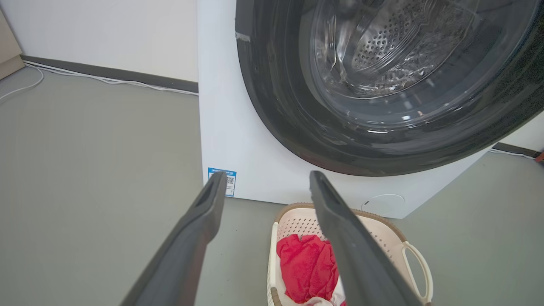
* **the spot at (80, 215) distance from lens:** 20.9 in
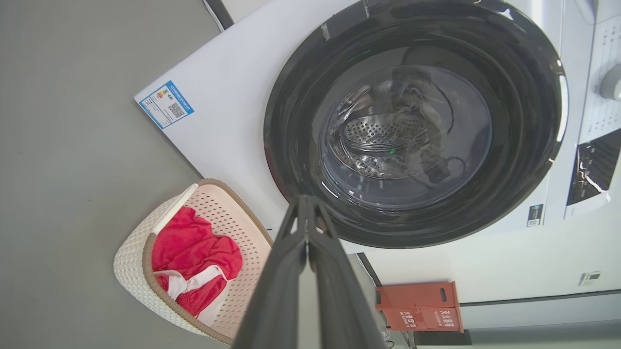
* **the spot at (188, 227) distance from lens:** 22.0 in
